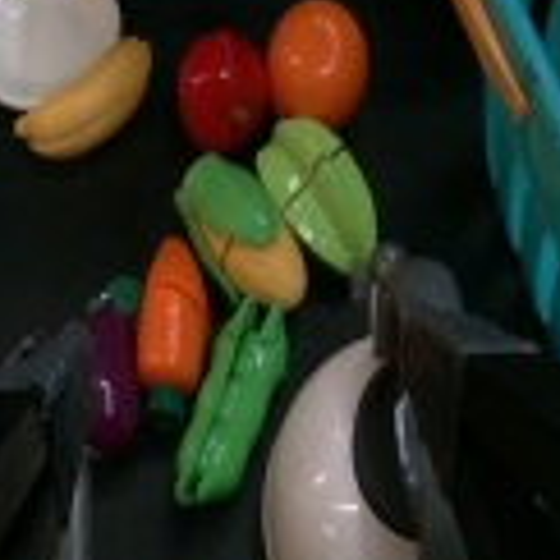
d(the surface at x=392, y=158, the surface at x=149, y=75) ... 6.2 in.
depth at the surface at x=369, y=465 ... 11.3 in.
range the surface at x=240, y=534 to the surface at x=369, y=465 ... 3.5 in.
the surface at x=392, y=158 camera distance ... 17.7 in.
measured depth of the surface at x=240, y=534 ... 13.7 in.
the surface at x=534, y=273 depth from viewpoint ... 14.4 in.
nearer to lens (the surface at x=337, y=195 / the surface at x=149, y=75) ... The surface at x=337, y=195.
